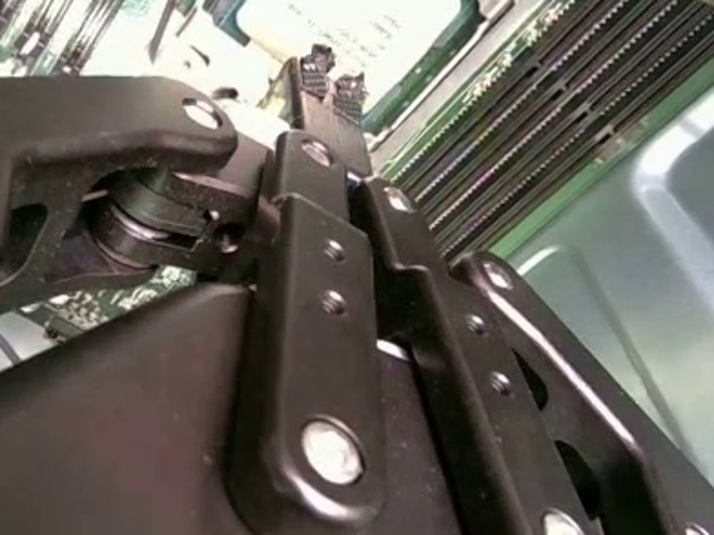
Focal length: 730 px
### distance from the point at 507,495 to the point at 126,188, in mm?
72 millimetres

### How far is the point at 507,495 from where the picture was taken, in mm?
79 millimetres

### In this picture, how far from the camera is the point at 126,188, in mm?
112 millimetres

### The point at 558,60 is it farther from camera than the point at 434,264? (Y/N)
Y

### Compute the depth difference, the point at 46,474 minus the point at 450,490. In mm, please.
-28 millimetres

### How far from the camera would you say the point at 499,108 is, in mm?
198 millimetres

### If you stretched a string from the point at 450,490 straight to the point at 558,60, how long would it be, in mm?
138 millimetres

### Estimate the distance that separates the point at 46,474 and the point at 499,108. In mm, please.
164 millimetres

